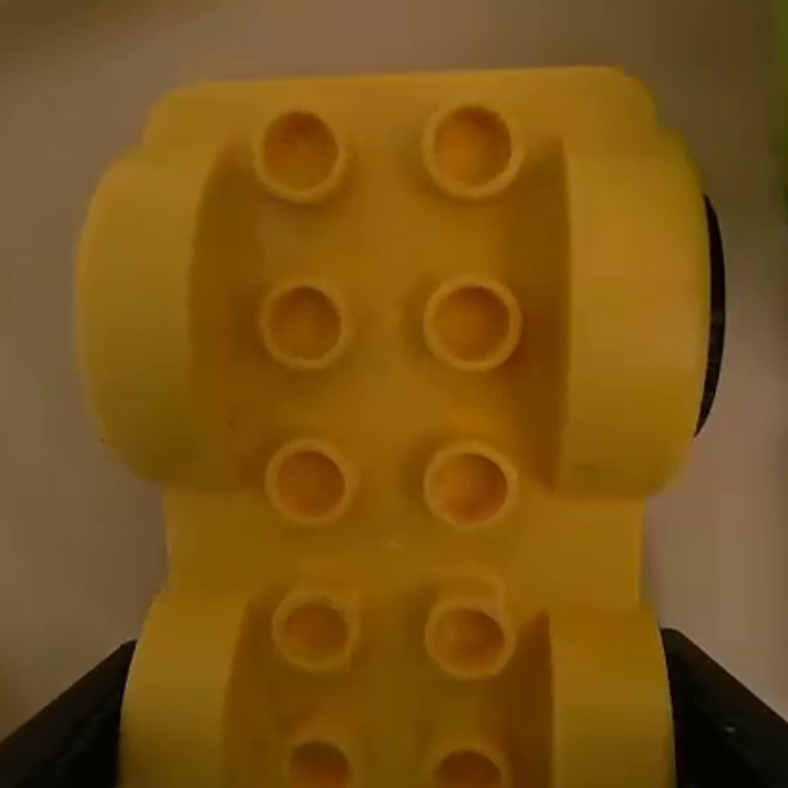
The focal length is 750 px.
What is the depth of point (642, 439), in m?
0.066
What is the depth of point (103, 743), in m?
0.069
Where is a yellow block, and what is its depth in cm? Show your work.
Location: (394, 313)
Edges: (128, 463), (680, 463)
Size in pixels = 680 - 128 = 552 px
Physical size: about 5.2 cm
Depth = focal length * physical size / size in pixels = 750 * 5.2 / 552 = 7.1 cm
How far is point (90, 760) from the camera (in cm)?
6.3
